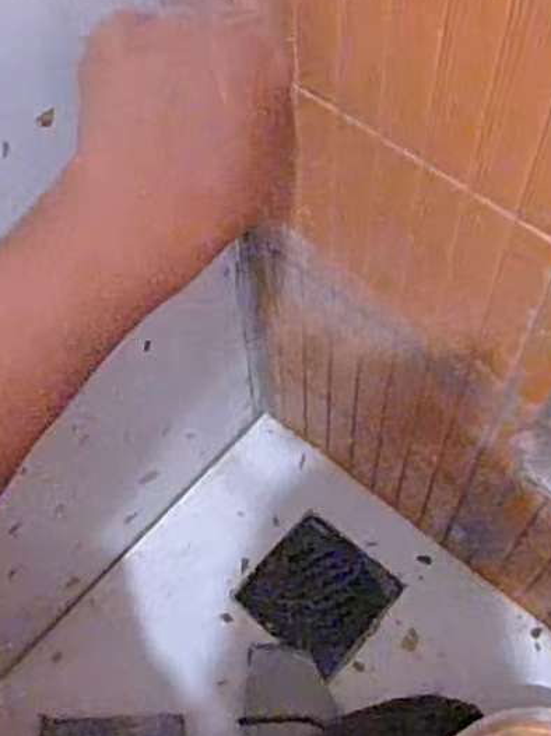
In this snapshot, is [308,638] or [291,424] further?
[291,424]

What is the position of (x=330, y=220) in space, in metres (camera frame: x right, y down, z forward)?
(0.034, -0.089, 0.533)

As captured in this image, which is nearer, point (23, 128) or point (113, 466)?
point (23, 128)

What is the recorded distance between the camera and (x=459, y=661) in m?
0.730

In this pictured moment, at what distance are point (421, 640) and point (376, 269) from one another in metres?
0.372

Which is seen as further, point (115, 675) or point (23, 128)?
point (115, 675)

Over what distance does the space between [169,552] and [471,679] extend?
0.945ft

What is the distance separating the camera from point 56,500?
0.629 meters

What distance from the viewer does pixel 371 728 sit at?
2.283ft

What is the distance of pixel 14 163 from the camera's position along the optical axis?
1.290ft

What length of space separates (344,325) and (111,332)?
333 millimetres

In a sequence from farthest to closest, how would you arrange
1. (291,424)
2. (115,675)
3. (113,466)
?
(291,424), (115,675), (113,466)

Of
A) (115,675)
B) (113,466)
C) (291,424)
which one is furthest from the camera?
(291,424)

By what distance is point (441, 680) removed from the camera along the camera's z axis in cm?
72.1

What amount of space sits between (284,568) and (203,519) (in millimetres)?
89

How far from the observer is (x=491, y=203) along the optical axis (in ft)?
1.350

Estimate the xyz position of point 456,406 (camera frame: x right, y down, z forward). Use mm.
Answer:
(119, 26, 571)

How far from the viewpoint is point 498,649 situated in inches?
29.01

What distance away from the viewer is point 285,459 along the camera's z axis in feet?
2.773

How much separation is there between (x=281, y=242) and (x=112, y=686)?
1.334 feet

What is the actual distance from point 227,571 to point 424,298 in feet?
1.229

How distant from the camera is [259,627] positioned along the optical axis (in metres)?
0.750

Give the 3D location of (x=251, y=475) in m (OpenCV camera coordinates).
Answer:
(-0.024, 0.104, 0.835)
